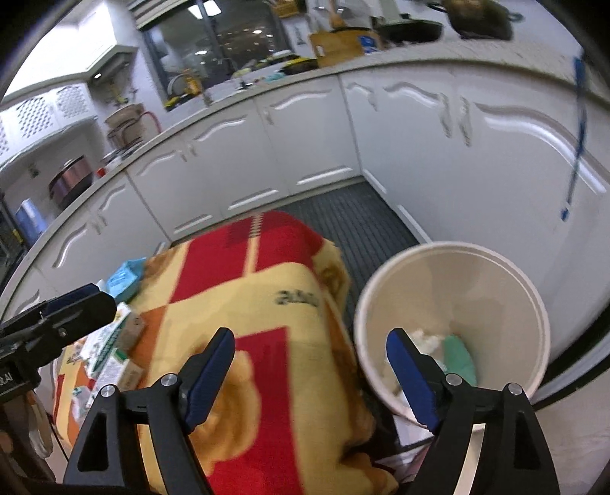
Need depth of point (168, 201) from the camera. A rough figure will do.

The estimated depth of point (168, 201) from the camera is 130 cm.

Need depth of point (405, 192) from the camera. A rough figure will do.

The estimated depth of point (405, 192) from the camera is 83 cm.

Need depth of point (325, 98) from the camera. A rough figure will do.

The estimated depth of point (325, 98) from the camera is 103 cm.

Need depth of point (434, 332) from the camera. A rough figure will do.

The estimated depth of point (434, 332) from the camera is 45 cm.

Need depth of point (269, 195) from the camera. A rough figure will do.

The estimated depth of point (269, 195) from the camera is 141 cm.

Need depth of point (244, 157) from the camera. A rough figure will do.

The estimated depth of point (244, 157) from the camera is 121 cm.

